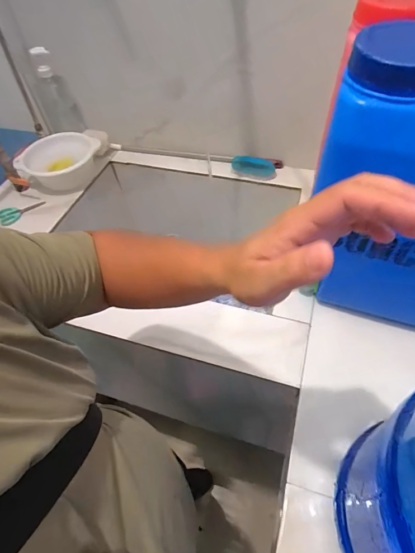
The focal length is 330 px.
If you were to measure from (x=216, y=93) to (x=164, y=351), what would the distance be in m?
0.65

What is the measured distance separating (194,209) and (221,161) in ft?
0.54

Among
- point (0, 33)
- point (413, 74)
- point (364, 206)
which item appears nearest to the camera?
point (364, 206)

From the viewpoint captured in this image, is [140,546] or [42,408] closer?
[42,408]

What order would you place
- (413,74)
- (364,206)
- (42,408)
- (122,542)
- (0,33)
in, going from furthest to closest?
1. (0,33)
2. (413,74)
3. (122,542)
4. (42,408)
5. (364,206)

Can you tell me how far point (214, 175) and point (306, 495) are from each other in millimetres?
771

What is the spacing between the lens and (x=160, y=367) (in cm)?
70.6

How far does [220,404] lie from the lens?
2.592 ft

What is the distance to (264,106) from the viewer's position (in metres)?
0.87

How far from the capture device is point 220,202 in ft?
3.23

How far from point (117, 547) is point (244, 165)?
33.72 inches

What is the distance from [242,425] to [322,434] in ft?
1.20

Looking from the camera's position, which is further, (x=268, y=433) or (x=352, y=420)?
(x=268, y=433)

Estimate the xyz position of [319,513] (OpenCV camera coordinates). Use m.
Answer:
(0.158, 0.337, 0.471)

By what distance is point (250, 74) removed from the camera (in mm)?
785

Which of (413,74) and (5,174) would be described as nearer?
(413,74)

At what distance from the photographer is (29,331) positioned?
28.4 centimetres

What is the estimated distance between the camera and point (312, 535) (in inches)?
18.17

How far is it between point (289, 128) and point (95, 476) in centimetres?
96.1

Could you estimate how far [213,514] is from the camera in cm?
157.2

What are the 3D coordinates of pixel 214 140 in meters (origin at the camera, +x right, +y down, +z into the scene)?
(0.021, -0.401, 0.977)

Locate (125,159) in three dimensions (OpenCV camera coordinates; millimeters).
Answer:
(-253, -359, 1015)

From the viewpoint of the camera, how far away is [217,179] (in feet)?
3.10
